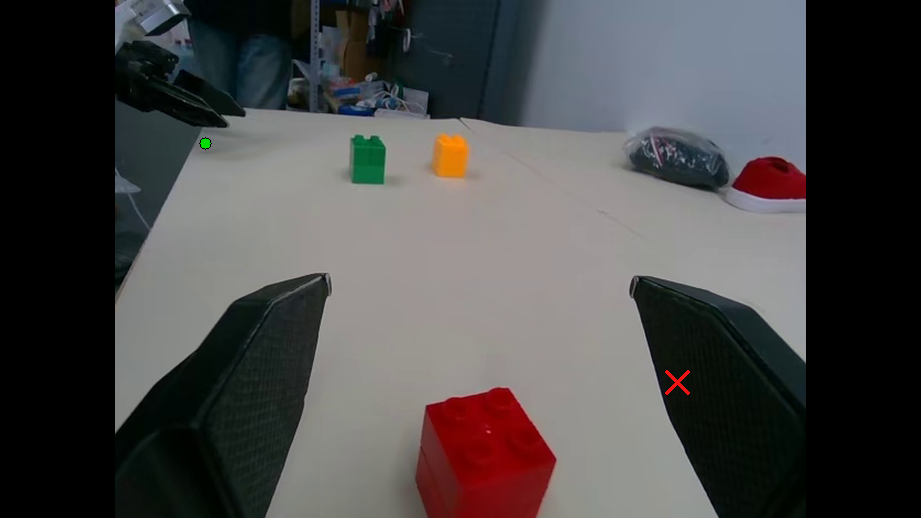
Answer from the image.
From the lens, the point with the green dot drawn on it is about 47.2 cm away.
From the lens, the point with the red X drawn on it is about 8.2 cm away.
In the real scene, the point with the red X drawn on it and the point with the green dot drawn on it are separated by 52.8 cm, point to point.
